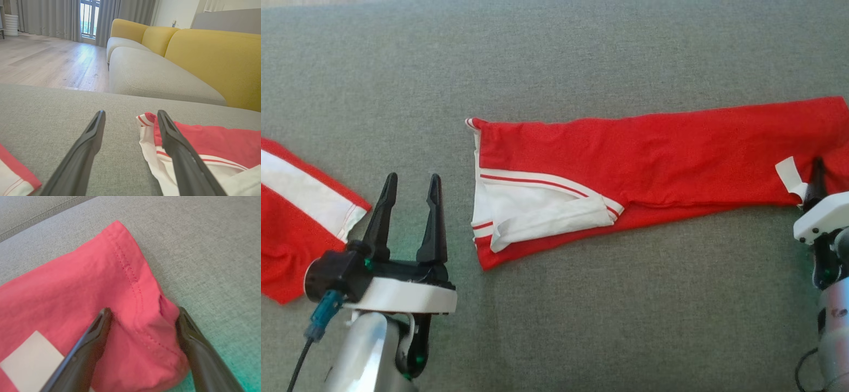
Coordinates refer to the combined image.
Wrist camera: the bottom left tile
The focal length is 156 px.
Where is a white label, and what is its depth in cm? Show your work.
Pixel: (32, 359)
Opposite edges: (13, 383), (54, 347)
Size in pixels = sqrt((54 - 13)^2 + (383 - 347)^2) = 55 px
Physical size: about 2.9 cm
Depth = focal length * physical size / size in pixels = 156 * 2.9 / 55 = 8.2 cm
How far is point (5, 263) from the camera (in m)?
0.176
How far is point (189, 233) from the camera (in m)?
0.136
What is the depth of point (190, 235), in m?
0.134
